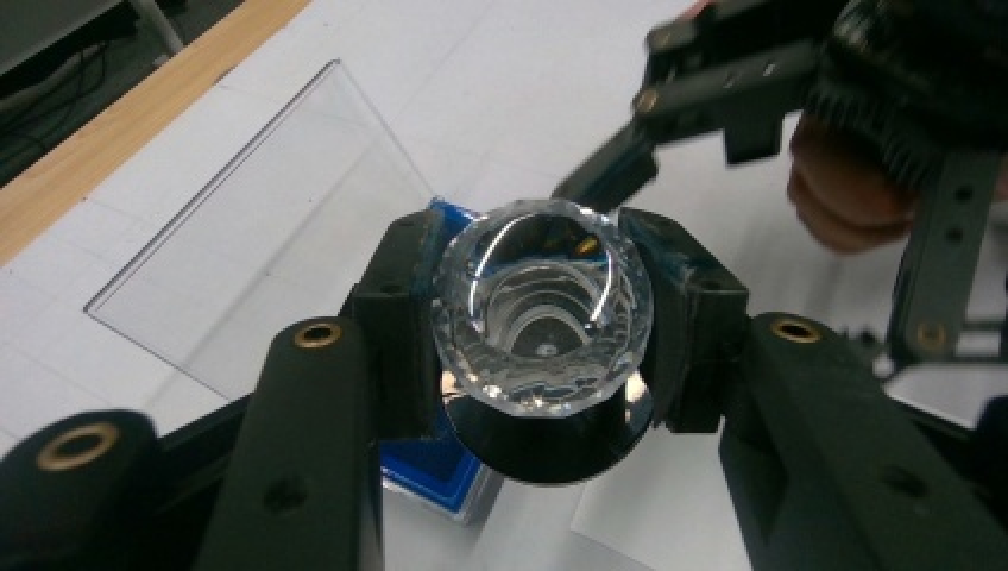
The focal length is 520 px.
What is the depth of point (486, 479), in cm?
20.6
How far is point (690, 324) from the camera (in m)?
0.081
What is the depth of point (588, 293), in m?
0.094
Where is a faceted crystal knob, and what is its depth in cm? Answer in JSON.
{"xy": [540, 315], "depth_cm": 9.5}
